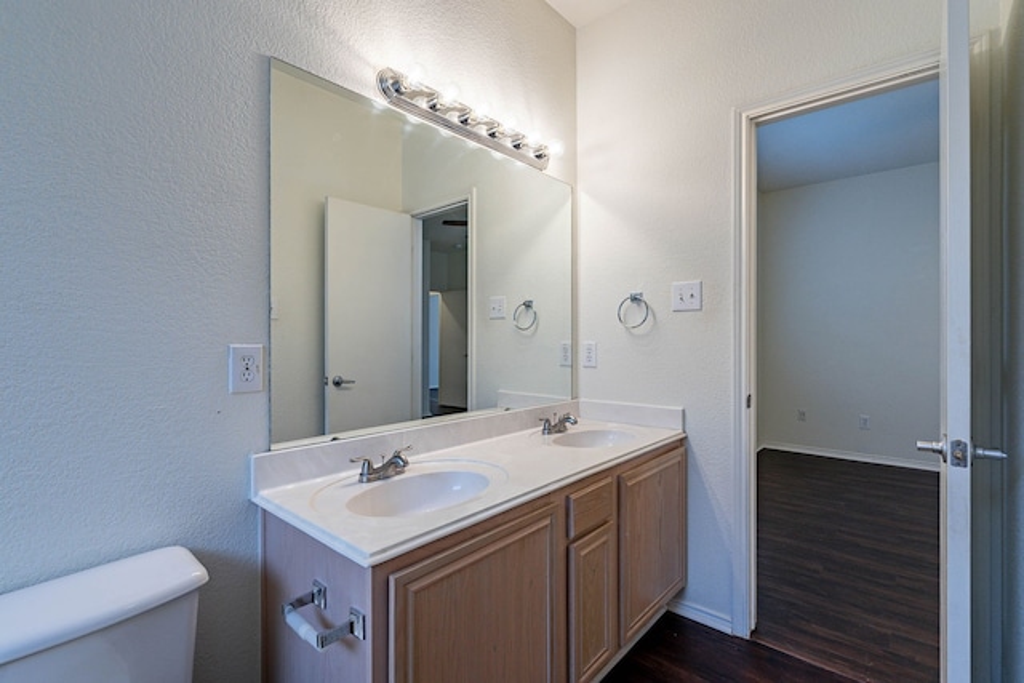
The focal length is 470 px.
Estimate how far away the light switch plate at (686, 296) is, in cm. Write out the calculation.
Edges: (686, 281), (686, 312)
Real span ≈ 12.7 cm
Span in the image = 312 − 281 = 31 px
Distance = focal length × real span / span in the image = 470 × 12.7 / 31 = 192.5 cm
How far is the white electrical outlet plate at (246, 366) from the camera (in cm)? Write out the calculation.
Edges: (246, 344), (246, 393)
Real span ≈ 12.6 cm
Span in the image = 393 − 344 = 49 px
Distance = focal length × real span / span in the image = 470 × 12.6 / 49 = 120.9 cm
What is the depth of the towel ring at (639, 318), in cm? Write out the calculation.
Edges: (633, 292), (633, 330)
Real span ≈ 17.0 cm
Span in the image = 330 − 292 = 38 px
Distance = focal length × real span / span in the image = 470 × 17.0 / 38 = 210.3 cm
